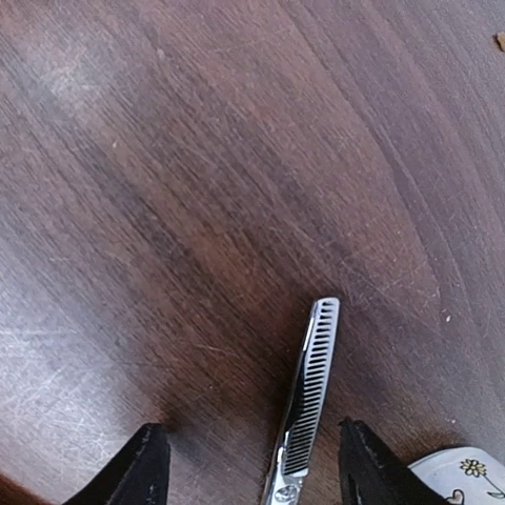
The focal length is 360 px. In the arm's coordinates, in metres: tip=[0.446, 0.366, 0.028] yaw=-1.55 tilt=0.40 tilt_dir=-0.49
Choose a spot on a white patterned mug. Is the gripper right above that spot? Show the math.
White patterned mug: pixel (464, 473)
Spot straight below the gripper: (247, 423)
Error right in the picture ≈ 0.086 m
Error up in the picture ≈ -0.039 m
Picture right, in the arm's axes = (cos(yaw), sin(yaw)) = (cos(-1.55), sin(-1.55)) = (0.021, -1.000)
Picture up, in the arm's axes = (-sin(yaw), cos(yaw)) = (1.000, 0.021)
Move = error right · picture right + error up · picture up = 0.086 · (0.021, -1.000) + (-0.039) · (1.000, 0.021) = (-0.037, -0.087) m
Target = tip + move = (0.446, 0.366) + (-0.037, -0.087) = (0.409, 0.279) m
Length of the move = √((-0.037)² + (-0.087)²) = 0.095 m
Lined up (within 0.02 m)? 0.095 ≥ 0.02, so no
